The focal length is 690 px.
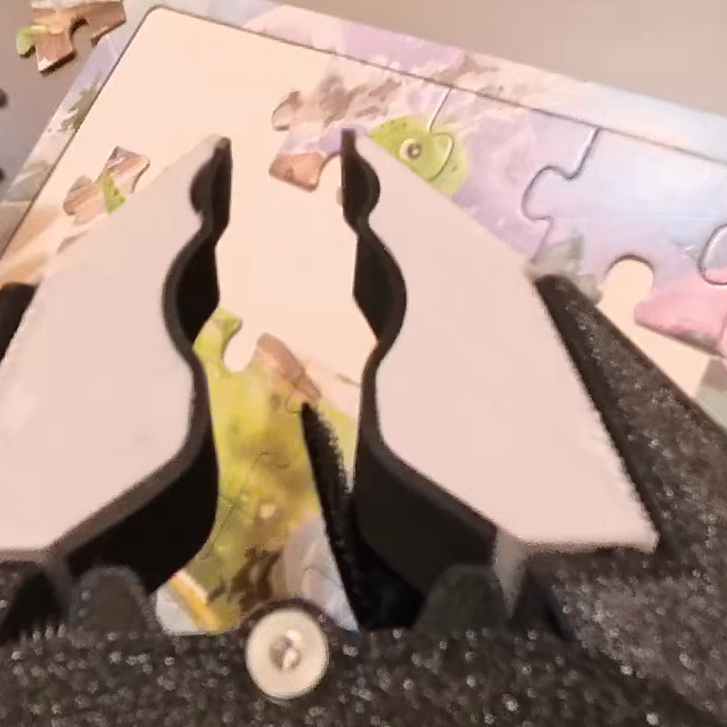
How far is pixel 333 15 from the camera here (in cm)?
22.4

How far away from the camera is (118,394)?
0.077 metres

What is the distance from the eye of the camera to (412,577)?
84mm

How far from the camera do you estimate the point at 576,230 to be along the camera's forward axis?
0.190 metres

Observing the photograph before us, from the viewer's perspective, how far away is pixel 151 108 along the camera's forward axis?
0.794 ft
